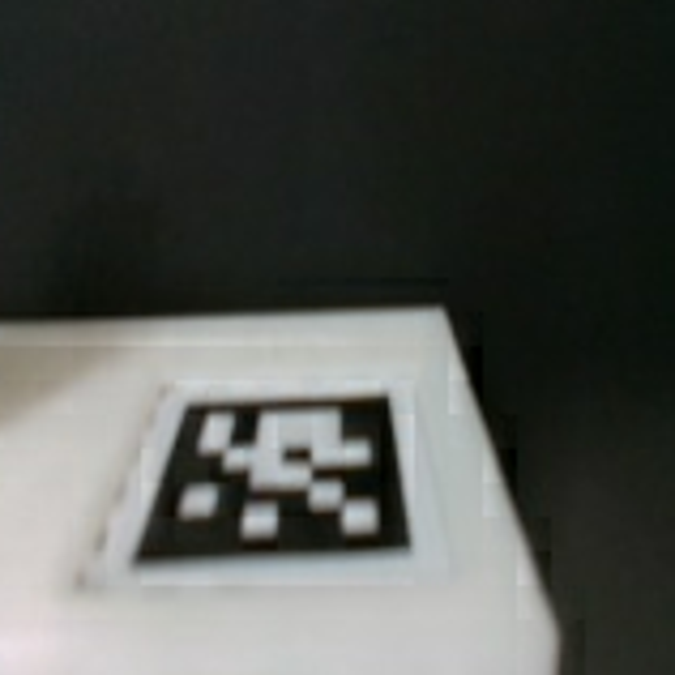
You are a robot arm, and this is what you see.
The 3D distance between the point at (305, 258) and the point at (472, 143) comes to 0.9 inches.
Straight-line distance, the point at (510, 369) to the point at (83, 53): 2.2 inches.
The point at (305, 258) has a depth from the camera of 3.3 inches.
